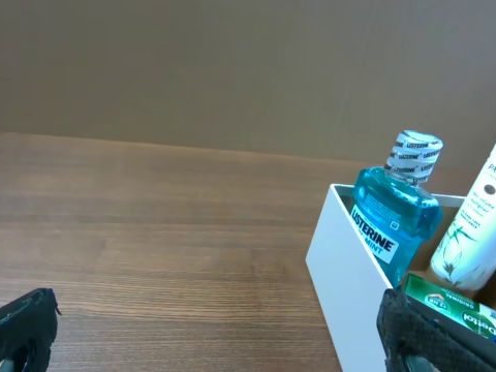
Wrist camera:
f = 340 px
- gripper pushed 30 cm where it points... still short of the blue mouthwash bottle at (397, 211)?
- No
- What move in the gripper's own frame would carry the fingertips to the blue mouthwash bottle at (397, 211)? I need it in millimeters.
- 138 mm to the right, 58 mm down, 154 mm forward.
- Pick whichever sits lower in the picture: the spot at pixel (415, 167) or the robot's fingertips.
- The robot's fingertips.
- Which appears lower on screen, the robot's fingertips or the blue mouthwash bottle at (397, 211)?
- The robot's fingertips.
